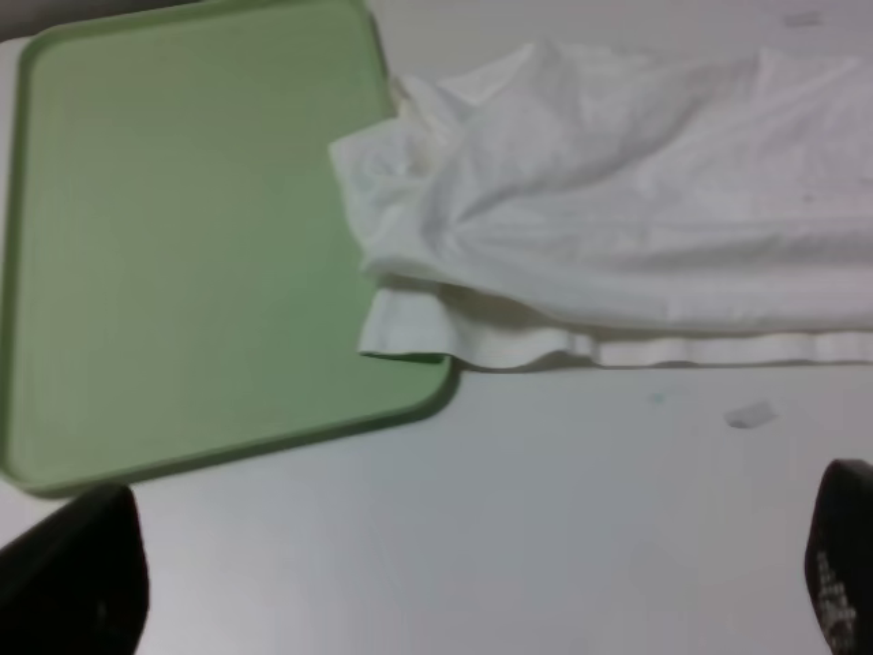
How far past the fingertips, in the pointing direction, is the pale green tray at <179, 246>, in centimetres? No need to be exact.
39 centimetres forward.
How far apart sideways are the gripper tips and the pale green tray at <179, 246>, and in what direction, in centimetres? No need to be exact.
16 centimetres to the left, roughly.
